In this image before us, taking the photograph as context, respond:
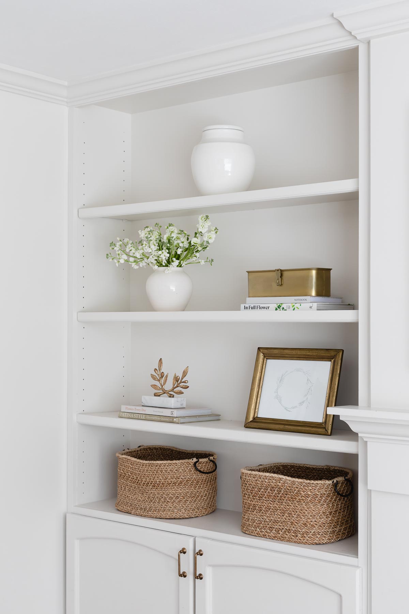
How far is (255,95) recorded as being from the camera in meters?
2.36

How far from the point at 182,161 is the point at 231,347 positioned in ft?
2.45

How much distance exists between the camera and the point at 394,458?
1729mm

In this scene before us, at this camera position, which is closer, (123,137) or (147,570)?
(147,570)

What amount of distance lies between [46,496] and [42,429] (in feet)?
0.81

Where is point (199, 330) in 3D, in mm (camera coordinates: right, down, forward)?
(-17, 88, 2506)

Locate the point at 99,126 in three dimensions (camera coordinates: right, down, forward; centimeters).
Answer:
(-41, -70, 257)

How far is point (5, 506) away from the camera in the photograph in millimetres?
2281

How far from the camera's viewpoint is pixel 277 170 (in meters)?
2.31

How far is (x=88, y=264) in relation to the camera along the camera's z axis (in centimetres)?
253

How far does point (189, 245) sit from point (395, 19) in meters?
0.96

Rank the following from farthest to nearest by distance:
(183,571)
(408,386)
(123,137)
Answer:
(123,137)
(183,571)
(408,386)

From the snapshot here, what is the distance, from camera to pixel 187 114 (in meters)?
2.53

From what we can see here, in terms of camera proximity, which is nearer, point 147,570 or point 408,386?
point 408,386

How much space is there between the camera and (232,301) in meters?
2.42

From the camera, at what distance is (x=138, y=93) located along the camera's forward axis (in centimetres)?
233

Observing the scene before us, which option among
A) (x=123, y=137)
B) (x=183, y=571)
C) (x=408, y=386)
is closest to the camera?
(x=408, y=386)

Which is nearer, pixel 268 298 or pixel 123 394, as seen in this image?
pixel 268 298

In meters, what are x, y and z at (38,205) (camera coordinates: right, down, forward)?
(-0.60, -0.37, 2.40)

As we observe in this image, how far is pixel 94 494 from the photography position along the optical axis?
2.53 metres

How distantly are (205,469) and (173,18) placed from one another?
4.72 ft

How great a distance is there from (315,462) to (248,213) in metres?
0.90

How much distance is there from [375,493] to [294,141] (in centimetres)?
119
